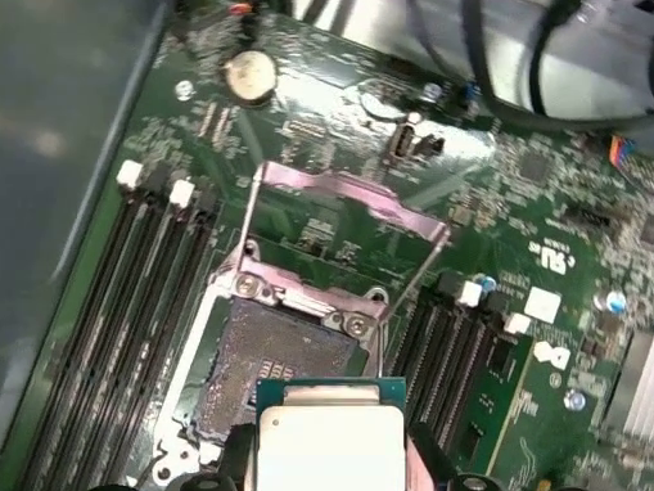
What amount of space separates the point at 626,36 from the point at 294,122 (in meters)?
0.16

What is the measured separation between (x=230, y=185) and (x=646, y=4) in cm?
19.5

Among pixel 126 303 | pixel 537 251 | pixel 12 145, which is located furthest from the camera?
pixel 537 251

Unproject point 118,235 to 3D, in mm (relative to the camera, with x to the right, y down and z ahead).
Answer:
(-81, -4, 195)

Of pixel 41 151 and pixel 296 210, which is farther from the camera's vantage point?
pixel 296 210

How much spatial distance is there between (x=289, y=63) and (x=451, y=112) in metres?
0.07

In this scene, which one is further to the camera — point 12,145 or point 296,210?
point 296,210

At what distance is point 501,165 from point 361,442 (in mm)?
130

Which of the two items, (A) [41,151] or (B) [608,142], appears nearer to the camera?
(A) [41,151]

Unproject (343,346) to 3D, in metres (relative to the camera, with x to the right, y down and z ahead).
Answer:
(0.006, 0.040, 0.204)

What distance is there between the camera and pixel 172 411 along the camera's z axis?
20.0cm

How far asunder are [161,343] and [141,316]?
1.3 centimetres

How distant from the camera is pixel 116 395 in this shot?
196mm

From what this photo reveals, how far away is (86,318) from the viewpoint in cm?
19.5

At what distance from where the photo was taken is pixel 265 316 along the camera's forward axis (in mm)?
201

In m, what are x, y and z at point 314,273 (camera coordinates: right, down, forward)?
(-0.005, 0.011, 0.207)

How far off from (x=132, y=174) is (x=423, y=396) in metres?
0.14

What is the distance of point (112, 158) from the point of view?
0.651ft

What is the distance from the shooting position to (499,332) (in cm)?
20.4

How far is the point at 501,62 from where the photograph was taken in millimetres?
229

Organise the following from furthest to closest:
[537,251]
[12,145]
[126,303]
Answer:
[537,251]
[126,303]
[12,145]

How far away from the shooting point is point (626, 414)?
0.21 meters

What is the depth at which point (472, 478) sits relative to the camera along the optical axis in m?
0.11
